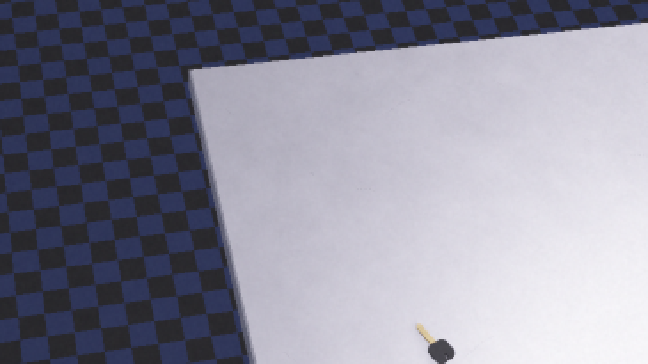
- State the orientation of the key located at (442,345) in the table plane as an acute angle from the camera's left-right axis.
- 54 deg.
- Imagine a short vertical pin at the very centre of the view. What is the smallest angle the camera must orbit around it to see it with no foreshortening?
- 51 deg.
